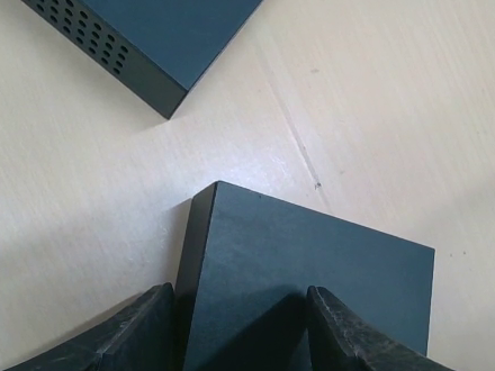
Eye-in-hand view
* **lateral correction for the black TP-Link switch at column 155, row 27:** left
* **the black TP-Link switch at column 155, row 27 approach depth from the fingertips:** 60 mm
